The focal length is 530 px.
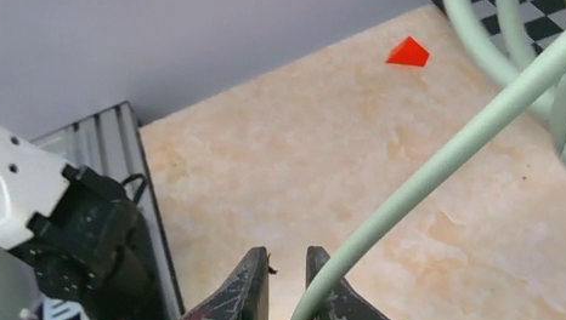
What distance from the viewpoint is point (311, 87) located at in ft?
2.120

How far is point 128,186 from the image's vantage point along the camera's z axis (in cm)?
60.5

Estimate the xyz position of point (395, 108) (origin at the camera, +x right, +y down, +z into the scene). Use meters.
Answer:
(0.125, -0.057, 0.585)

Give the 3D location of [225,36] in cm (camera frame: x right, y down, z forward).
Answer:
(-7.6, -16.3, 70.9)

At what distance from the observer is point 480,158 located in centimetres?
50.8

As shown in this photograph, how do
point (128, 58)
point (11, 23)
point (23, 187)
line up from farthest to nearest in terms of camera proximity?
1. point (128, 58)
2. point (11, 23)
3. point (23, 187)

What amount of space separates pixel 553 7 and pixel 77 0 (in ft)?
1.810

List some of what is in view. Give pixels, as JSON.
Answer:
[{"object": "pale-green cable", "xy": [467, 143]}]

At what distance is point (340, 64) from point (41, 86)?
1.239 feet

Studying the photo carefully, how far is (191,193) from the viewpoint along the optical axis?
57.6cm

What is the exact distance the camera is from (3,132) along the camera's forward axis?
36.0 centimetres

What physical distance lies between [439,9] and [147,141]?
1.348 feet

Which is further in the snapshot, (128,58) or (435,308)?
(128,58)

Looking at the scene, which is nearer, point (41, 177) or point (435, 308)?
point (41, 177)

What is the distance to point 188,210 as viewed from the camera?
560mm

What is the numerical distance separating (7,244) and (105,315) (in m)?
0.125

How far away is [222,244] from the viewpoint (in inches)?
20.38

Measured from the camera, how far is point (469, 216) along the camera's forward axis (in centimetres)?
46.7
